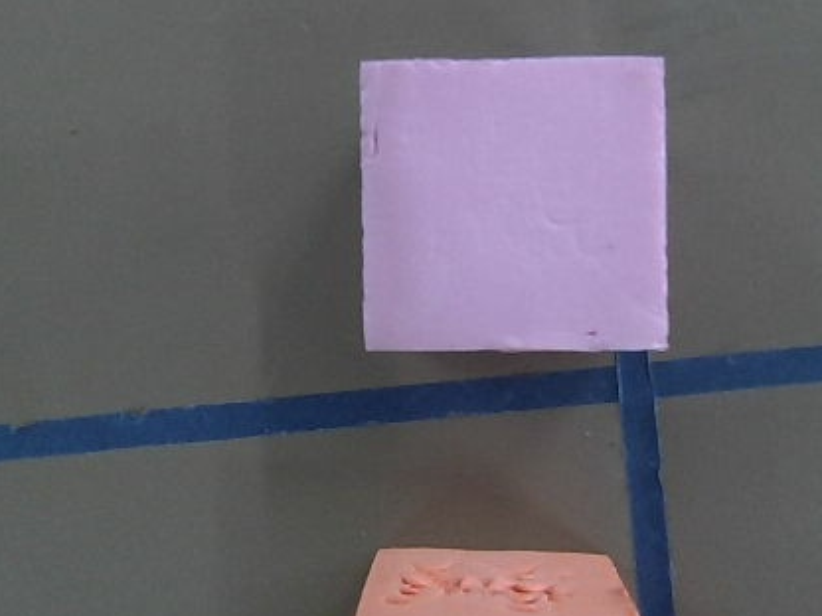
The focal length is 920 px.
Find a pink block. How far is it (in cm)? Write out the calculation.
Position in the image: (512, 174)
Edge pixels: (362, 207), (664, 202)
Apparent span = √((664 − 362)² + (207 − 202)²) = 302 px
Actual span ≈ 6.2 cm
Distance from the camera = focal length × actual span / apparent span = 920 × 6.2 / 302 = 18.9 cm
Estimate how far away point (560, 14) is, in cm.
24.8
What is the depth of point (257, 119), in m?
0.25
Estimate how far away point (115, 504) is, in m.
0.25
